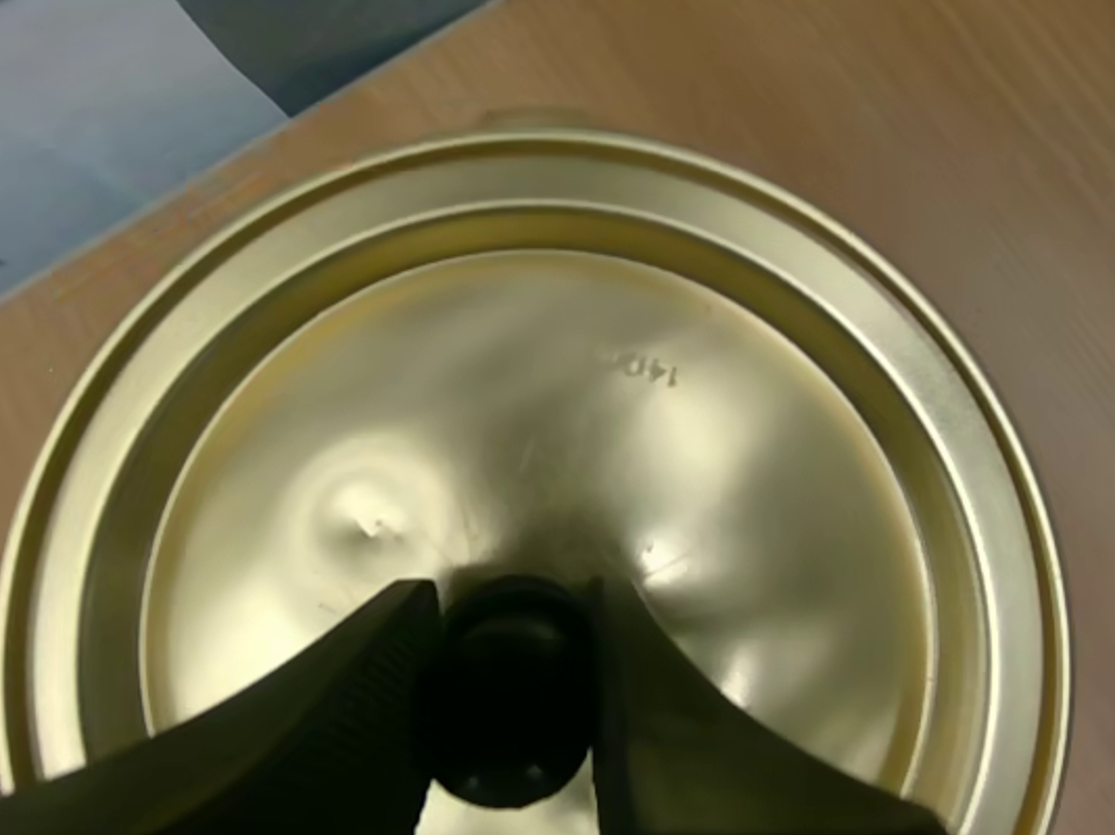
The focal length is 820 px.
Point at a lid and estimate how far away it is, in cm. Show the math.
Position in the image: (560, 353)
Opposite edges: (54, 431), (1050, 542)
Apparent size = √((1050 - 54)² + (542 - 431)²) = 1002 px
Physical size ≈ 16.9 cm
Distance from the camera = focal length × physical size / apparent size = 820 × 16.9 / 1002 = 13.8 cm
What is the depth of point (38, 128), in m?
0.273
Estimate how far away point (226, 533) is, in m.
0.147
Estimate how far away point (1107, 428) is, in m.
0.259
